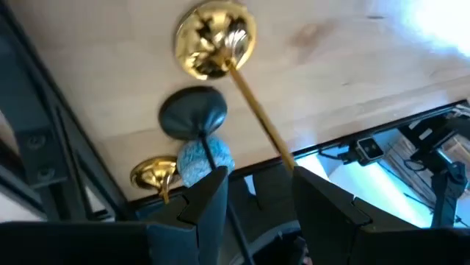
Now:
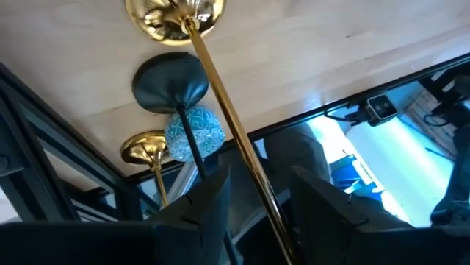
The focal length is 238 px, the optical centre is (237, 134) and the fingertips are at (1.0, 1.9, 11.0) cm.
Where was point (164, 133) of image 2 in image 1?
[178, 159]
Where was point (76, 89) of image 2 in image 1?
[109, 112]
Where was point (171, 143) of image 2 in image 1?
[185, 168]
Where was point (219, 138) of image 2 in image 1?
[230, 166]
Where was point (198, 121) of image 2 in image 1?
[213, 149]
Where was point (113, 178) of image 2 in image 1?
[118, 201]
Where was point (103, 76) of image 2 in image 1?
[137, 101]
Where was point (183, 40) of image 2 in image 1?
[215, 76]
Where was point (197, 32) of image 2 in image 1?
[233, 71]
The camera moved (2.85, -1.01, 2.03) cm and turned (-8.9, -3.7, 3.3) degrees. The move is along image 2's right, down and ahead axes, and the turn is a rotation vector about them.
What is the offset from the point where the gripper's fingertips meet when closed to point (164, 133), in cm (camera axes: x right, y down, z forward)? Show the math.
Same point in image 1: (178, 159)
Lens distortion: small
Without the rotation = (178, 159) rotated by (8.9, 3.7, -3.3) degrees = (195, 125)
Parallax in x = 195 − 164 = 31 px
Pixels from centre = 195 − 237 = -42 px
Depth = (focal length × move right − pixels from centre × move ahead) ÷ parallax = (238 × 2.85 − (-42) × 2.03) ÷ 31 = (678.3 − (-85.26)) ÷ 31 = 763.56 ÷ 31 = 24.6 cm
Right of the camera = (x − centre x) × depth ÷ focal length = (164 − 237) × 24.6 ÷ 238 = -7.5 cm
Down from the camera = (y − centre y) × depth ÷ focal length = (133 − 134) × 24.6 ÷ 238 = -0.1 cm
From the fingertips = (right, down, depth) − fingertips = (-7.5, -0.1, 24.6) − (1.0, 1.9, 11.0) = (-8.5, -2.0, 13.6) cm
Between the fingers? no
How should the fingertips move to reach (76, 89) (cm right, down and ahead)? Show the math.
Same point in image 1: (109, 112)
Lens distortion: small
Without the rotation = (109, 112) rotated by (8.9, 3.7, -3.3) degrees = (123, 82)
Parallax in x = 123 − 76 = 47 px
Pixels from centre = 123 − 237 = -114 px
Depth = (focal length × move right − pixels from centre × move ahead) ÷ parallax = (238 × 2.85 − (-114) × 2.03) ÷ 47 = (678.3 − (-231.42)) ÷ 47 = 909.72 ÷ 47 = 19.4 cm
Right of the camera ≈ -13.3 cm
Down from the camera ≈ -3.7 cm
From the fingertips = (right, down, depth) − fingertips = (-13.3, -3.7, 19.4) − (1.0, 1.9, 11.0) = (-14.3, -5.6, 8.4) cm
Between the fingers? no
